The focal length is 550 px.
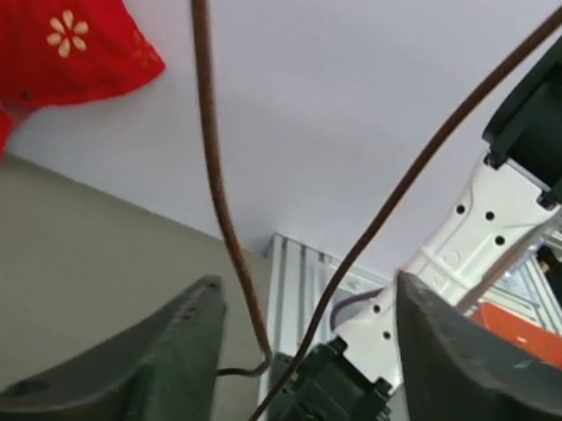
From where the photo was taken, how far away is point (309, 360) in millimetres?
452

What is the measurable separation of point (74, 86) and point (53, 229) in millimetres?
158

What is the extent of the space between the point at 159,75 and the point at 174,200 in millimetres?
163

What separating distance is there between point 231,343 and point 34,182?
619mm

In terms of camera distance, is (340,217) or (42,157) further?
(340,217)

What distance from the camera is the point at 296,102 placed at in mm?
671

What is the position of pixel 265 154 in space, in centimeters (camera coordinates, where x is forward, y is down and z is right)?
(71.1, -7.2, -2.0)

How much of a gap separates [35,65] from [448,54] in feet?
1.499

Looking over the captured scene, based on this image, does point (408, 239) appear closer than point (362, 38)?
No

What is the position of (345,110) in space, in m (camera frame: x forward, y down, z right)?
(0.676, -0.124, 0.081)

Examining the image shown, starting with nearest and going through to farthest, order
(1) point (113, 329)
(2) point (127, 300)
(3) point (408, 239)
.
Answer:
(1) point (113, 329), (2) point (127, 300), (3) point (408, 239)

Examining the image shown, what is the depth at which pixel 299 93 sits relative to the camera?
0.665m

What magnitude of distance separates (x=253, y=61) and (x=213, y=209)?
19.3cm

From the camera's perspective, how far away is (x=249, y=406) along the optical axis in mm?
100

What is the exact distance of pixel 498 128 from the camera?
38.3cm

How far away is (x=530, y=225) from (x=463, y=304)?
7.9 cm

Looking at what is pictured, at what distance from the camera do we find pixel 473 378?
0.251 feet

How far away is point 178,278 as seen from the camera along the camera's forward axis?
2.084 feet

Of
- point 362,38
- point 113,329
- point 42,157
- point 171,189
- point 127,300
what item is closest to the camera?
point 113,329

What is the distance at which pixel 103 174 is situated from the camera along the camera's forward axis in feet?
2.285

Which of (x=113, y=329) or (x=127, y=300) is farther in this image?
(x=127, y=300)

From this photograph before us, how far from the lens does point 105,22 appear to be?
0.578 m

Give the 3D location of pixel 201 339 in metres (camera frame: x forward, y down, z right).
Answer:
(0.098, 0.023, -0.014)
